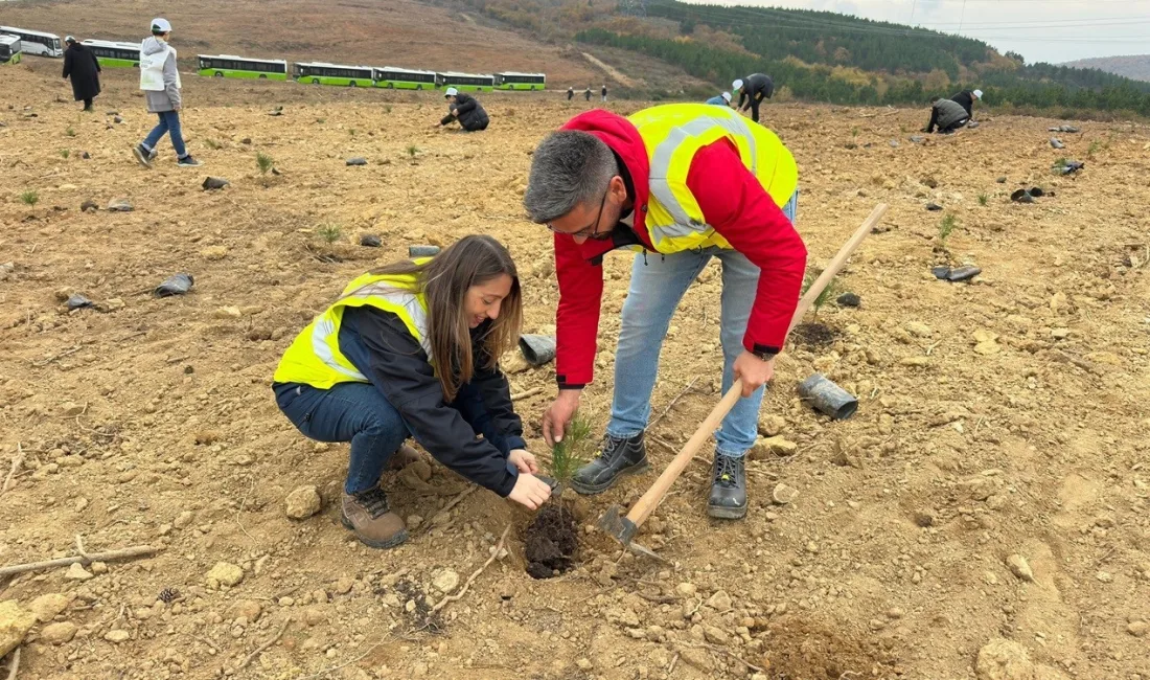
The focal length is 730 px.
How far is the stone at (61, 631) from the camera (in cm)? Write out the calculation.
Opposite edges: (40, 634), (77, 630)
Real size ≈ 11.0 cm
Size in pixels = √((77 - 40)² + (634 - 630)²) = 37 px
Distance from the camera = focal length · real size / size in pixels = 730 · 11.0 / 37 = 217.0 cm
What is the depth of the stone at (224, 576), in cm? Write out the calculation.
Opposite edges: (205, 575), (244, 575)
Real size ≈ 12.7 cm
Size in pixels = 244 - 205 = 39 px
Distance from the camera = focal length · real size / size in pixels = 730 · 12.7 / 39 = 237.7 cm
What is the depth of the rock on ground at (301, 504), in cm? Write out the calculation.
Opposite edges: (284, 502), (322, 502)
Real size ≈ 13.8 cm
Size in pixels = 322 - 284 = 38 px
Distance from the camera = focal length · real size / size in pixels = 730 · 13.8 / 38 = 265.1 cm
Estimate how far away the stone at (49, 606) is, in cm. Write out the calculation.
Opposite edges: (36, 619), (67, 595)
Real size ≈ 11.7 cm
Size in pixels = √((67 - 36)² + (619 - 595)²) = 39 px
Distance from the camera = focal length · real size / size in pixels = 730 · 11.7 / 39 = 219.0 cm
